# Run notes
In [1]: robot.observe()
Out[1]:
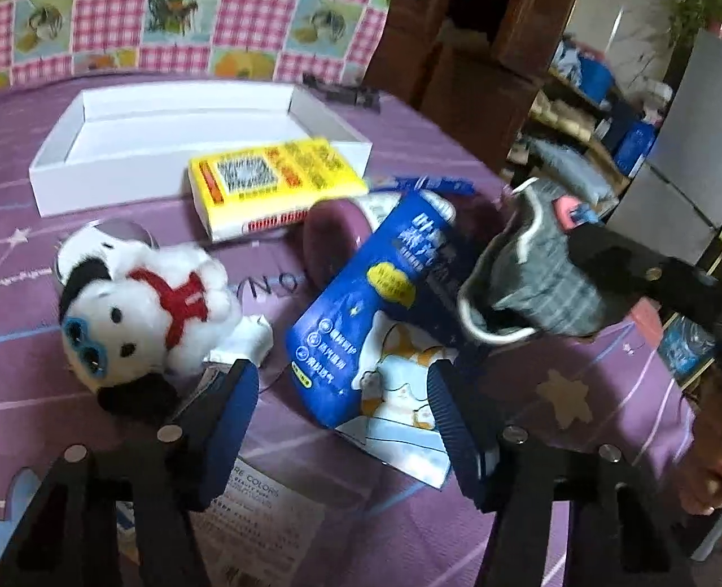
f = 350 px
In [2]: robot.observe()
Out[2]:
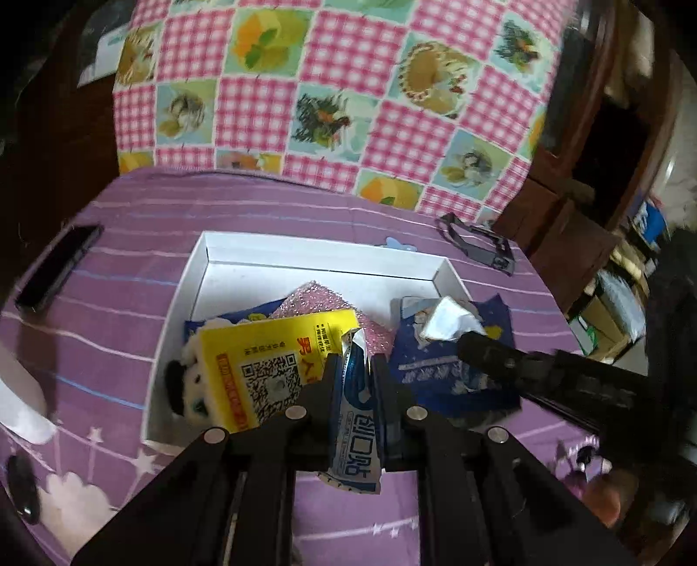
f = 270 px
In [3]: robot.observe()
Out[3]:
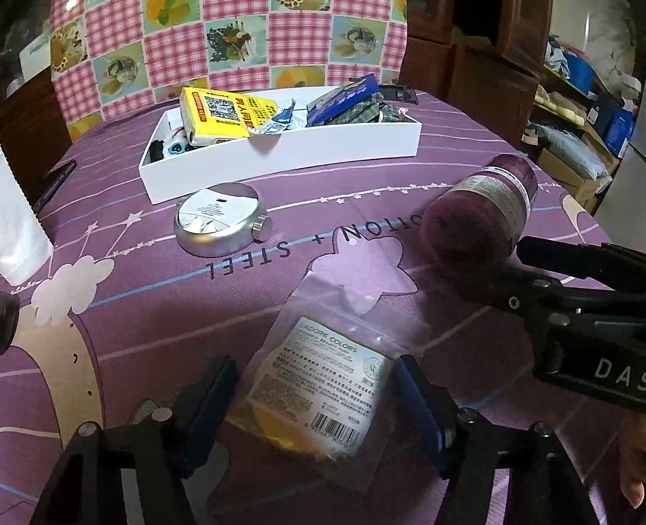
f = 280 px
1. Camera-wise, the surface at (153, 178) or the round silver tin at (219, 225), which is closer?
the round silver tin at (219, 225)
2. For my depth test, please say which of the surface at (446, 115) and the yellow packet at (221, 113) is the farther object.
the surface at (446, 115)
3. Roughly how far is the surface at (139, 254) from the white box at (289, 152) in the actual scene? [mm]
146 millimetres
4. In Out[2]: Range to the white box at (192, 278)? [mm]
201 millimetres
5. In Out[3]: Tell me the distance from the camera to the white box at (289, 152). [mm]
228 millimetres
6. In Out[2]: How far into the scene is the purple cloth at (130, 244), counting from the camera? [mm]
237 millimetres
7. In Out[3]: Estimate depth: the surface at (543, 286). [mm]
77 millimetres
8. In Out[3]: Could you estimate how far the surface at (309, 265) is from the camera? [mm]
164 millimetres
